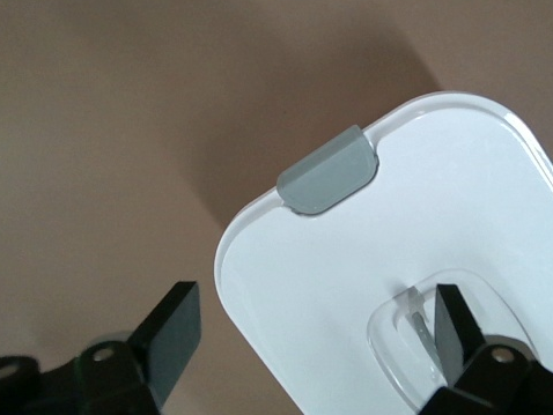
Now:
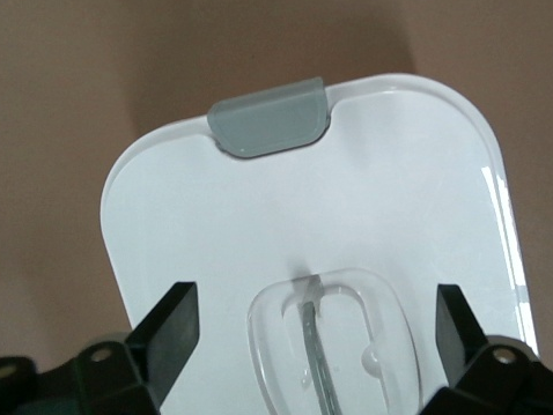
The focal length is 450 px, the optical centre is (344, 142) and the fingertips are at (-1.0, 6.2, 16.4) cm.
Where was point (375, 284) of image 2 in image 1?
[464, 277]
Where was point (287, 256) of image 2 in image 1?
[382, 279]
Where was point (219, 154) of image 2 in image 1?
[297, 217]
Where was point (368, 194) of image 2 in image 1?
[431, 206]
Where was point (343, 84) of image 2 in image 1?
[377, 124]
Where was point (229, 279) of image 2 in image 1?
[342, 314]
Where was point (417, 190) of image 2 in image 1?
[471, 189]
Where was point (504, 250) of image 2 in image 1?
out of view
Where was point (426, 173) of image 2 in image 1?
[474, 173]
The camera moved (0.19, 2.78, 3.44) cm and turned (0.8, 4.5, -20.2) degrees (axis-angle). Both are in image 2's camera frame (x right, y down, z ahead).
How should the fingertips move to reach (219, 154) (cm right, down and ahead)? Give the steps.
Same point in image 1: (297, 217)
Lens distortion: small
Without the rotation = (297, 217) rotated by (-0.8, -4.5, 20.2) degrees = (237, 197)
Parallax in y = 197 − 154 = 43 px
Pixels from centre = 197 − 142 = 55 px
Depth = (focal length × move down − pixels from centre × move ahead) / parallax = (450 × 2.78 − 55 × 3.44) / 43 = (1251 − 189.2) / 43 = 1061.8 / 43 = 24.7 cm
Right of the camera = (x − centre x) × depth / focal length = (219 − 344) × 24.7 / 450 = -6.9 cm
Down from the camera = (y − centre y) × depth / focal length = (154 − 142) × 24.7 / 450 = 0.7 cm
Offset = (right, down, depth) − fingertips = (-6.9, 0.7, 24.7) − (-1.0, 6.2, 16.4) = (-5.9, -5.5, 8.3) cm
Between the fingers? no
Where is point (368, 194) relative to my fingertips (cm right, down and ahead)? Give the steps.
Same point in image 1: (431, 206)
Lens distortion: small
Without the rotation = (431, 206) rotated by (-0.8, -4.5, 20.2) degrees = (367, 231)
Parallax in y = 231 − 194 = 37 px
Pixels from centre = 231 − 142 = 89 px
Depth = (focal length × move down − pixels from centre × move ahead) / parallax = (450 × 2.78 − 89 × 3.44) / 37 = (1251 − 306.16) / 37 = 944.84 / 37 = 25.5 cm
Right of the camera = (x − centre x) × depth / focal length = (368 − 344) × 25.5 / 450 = 1.4 cm
Down from the camera = (y − centre y) × depth / focal length = (194 − 142) × 25.5 / 450 = 2.9 cm
Offset = (right, down, depth) − fingertips = (1.4, 2.9, 25.5) − (-1.0, 6.2, 16.4) = (2.4, -3.3, 9.1) cm
Between the fingers? no
